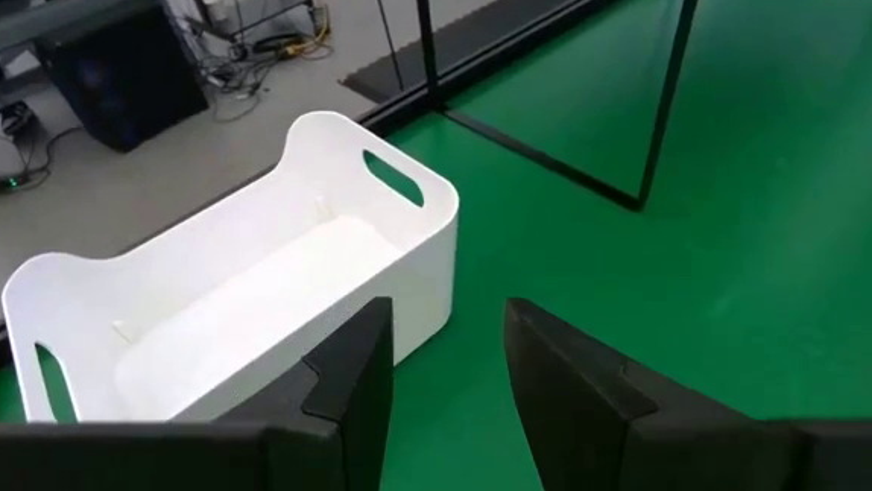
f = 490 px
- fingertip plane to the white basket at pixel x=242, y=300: 18 cm.
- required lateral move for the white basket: Left.
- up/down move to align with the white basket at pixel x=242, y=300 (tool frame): 9 cm down.
